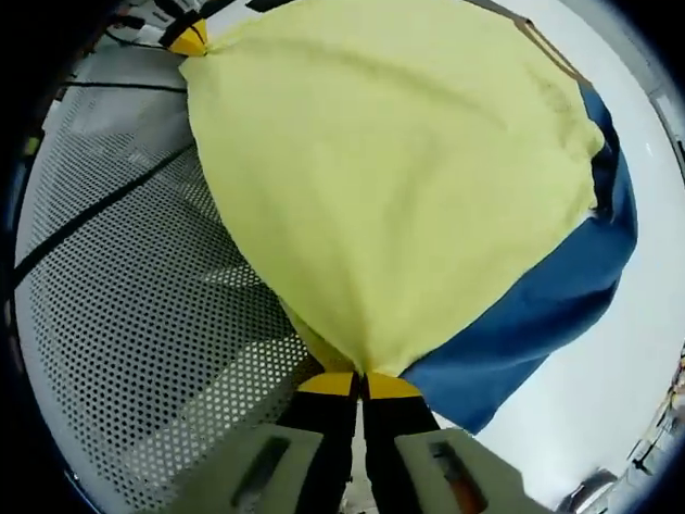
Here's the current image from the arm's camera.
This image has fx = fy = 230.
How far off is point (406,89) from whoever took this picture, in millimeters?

119 mm.

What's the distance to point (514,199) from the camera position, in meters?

0.109 m.

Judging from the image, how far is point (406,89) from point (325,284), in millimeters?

136 mm.

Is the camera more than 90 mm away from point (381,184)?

Yes.

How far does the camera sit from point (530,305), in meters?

0.107 m.

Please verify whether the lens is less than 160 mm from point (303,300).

Yes.

